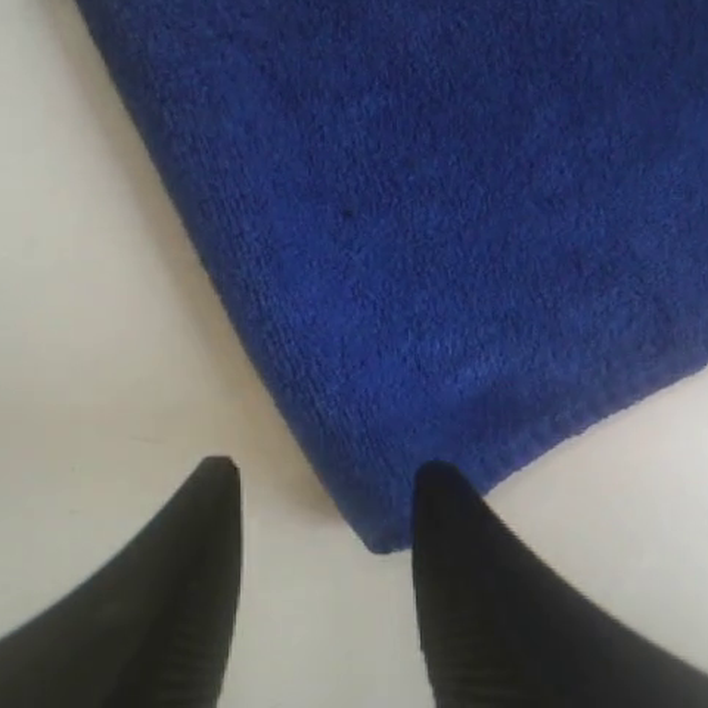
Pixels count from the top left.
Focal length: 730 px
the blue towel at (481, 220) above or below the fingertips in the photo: above
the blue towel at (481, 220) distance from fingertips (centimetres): 7.1
